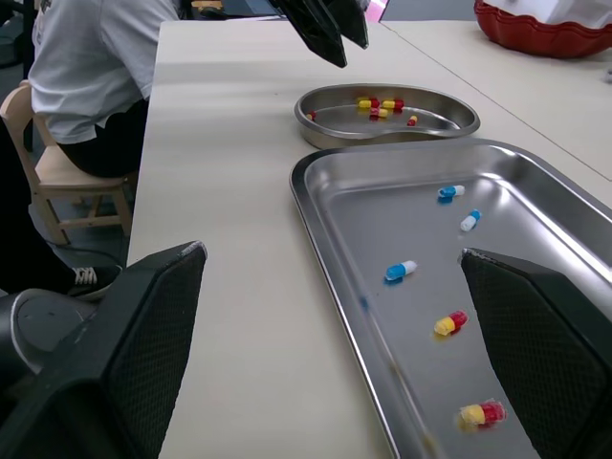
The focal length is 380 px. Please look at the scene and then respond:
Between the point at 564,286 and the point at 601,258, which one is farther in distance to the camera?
the point at 601,258

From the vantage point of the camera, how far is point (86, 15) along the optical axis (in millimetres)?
785

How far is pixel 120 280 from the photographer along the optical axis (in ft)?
0.236

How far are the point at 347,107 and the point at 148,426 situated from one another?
1.267 ft

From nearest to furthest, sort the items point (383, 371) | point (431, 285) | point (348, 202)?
point (383, 371)
point (431, 285)
point (348, 202)

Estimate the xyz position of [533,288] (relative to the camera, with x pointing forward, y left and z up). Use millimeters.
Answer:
(72, -44, -11)

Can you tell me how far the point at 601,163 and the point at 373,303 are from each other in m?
0.295

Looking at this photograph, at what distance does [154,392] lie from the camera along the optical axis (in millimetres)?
67

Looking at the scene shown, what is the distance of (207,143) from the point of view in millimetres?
339

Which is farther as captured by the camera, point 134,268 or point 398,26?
point 398,26

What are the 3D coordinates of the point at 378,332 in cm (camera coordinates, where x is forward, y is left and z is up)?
(19.6, -3.8, -5.3)

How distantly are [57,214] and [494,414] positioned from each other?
4.872ft

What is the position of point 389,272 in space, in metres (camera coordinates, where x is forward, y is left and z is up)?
(0.221, -0.049, -0.024)

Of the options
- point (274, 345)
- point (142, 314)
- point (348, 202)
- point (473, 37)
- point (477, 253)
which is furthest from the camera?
point (473, 37)

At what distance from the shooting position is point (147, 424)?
6.5 cm

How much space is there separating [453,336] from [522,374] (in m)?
0.130

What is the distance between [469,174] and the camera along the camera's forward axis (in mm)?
313

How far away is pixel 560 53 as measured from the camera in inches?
22.97

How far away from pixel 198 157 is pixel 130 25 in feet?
2.231

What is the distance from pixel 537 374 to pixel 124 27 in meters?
0.975

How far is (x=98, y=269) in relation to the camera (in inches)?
44.54

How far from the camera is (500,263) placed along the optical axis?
8.5cm

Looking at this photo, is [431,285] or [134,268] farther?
[431,285]
